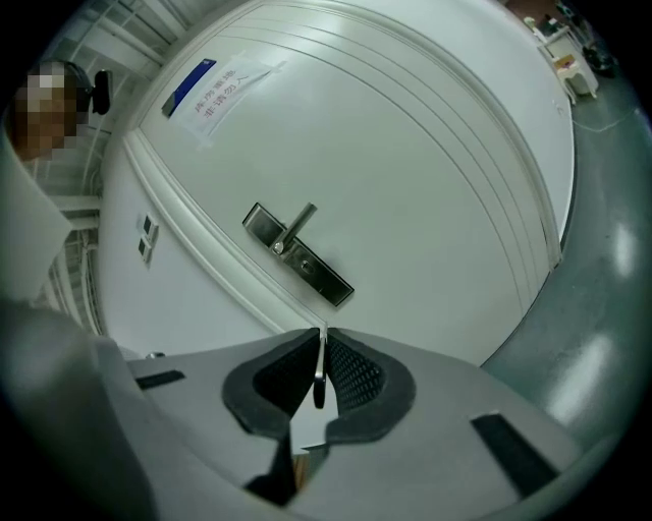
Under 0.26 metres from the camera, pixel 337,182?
No

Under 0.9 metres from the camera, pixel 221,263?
Yes

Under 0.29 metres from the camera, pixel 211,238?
No

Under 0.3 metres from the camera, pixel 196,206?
No

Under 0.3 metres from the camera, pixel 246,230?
No

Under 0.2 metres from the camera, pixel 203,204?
No

